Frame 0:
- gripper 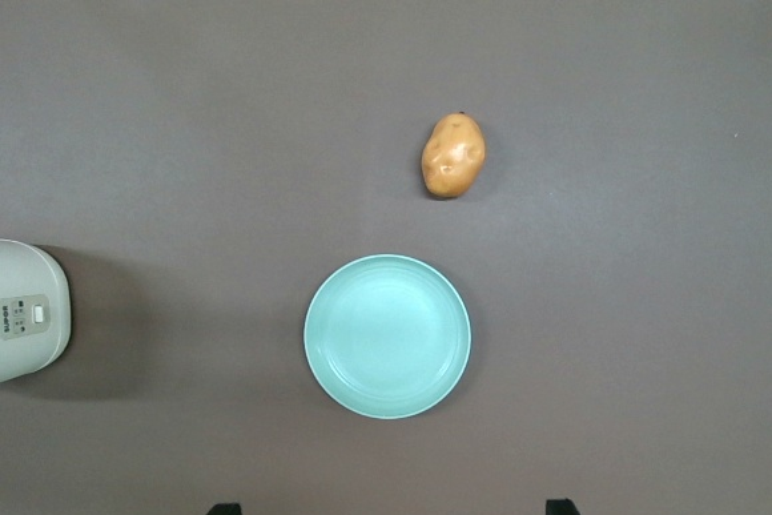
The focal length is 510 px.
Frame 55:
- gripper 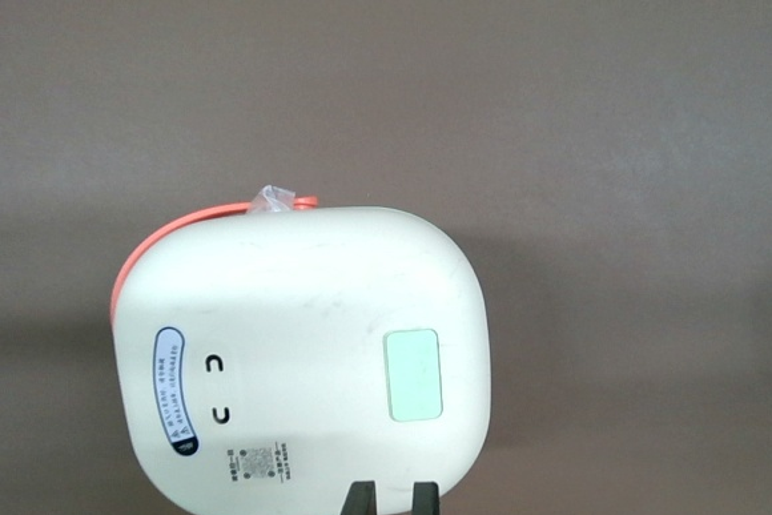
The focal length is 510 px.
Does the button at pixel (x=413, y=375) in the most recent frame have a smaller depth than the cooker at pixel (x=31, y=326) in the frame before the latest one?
Yes.
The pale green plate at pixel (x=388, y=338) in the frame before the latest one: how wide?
19.8 centimetres.
